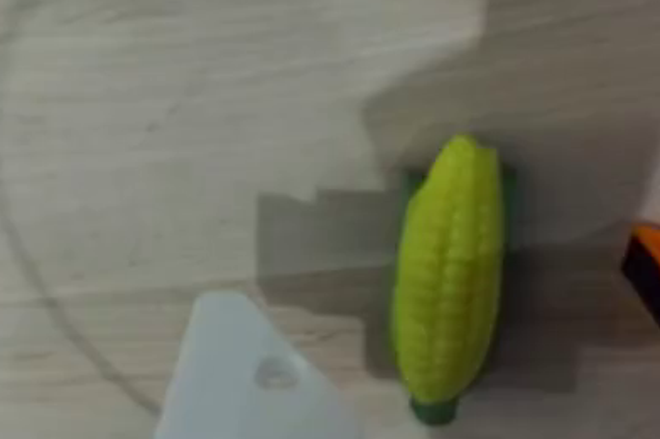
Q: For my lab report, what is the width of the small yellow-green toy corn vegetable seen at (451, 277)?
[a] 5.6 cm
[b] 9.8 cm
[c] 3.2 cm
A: c
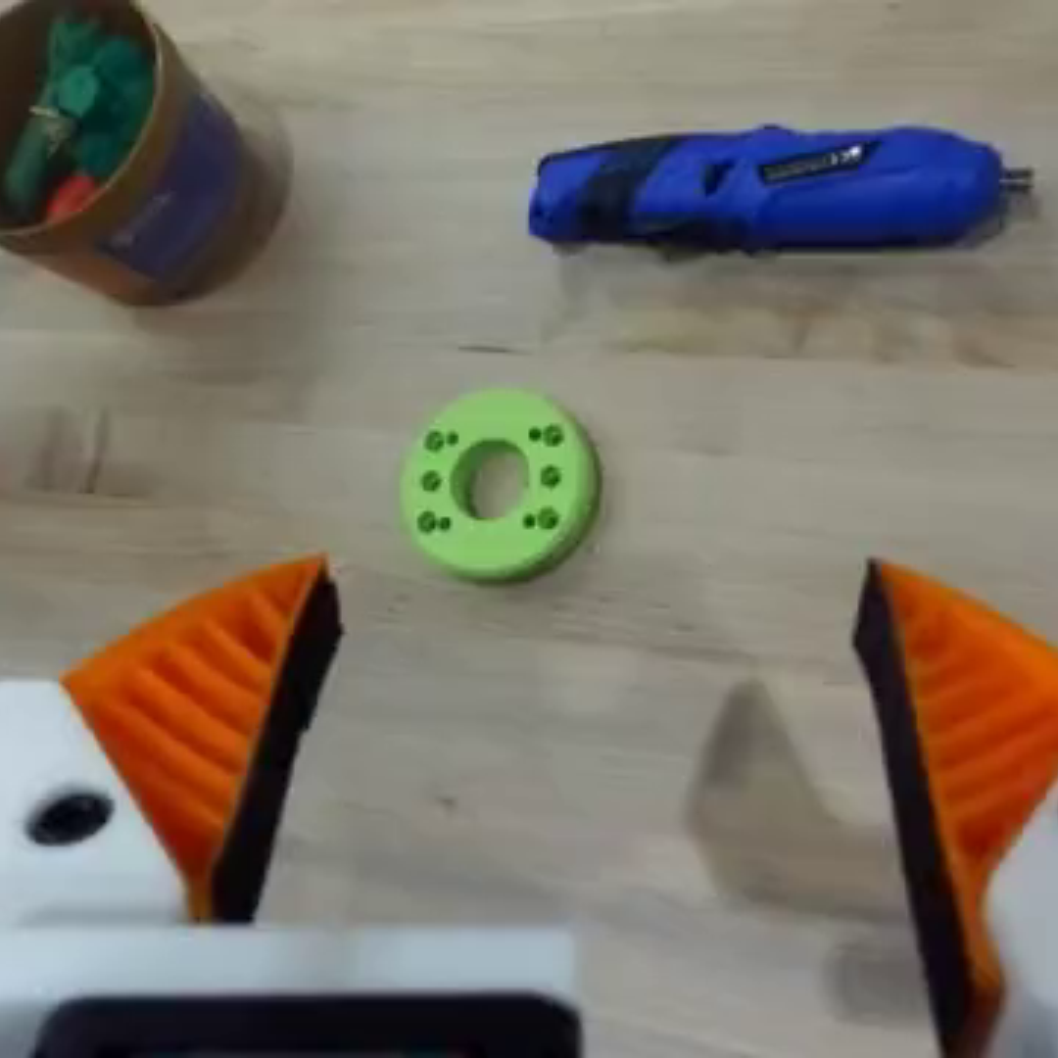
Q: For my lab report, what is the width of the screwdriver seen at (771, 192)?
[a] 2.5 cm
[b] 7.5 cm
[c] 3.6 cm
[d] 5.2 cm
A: d
